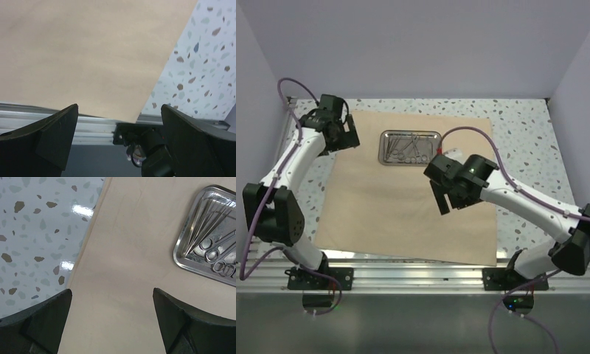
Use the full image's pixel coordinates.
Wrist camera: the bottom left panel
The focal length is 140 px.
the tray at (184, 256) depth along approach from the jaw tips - 131 millimeters
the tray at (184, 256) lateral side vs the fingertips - Right
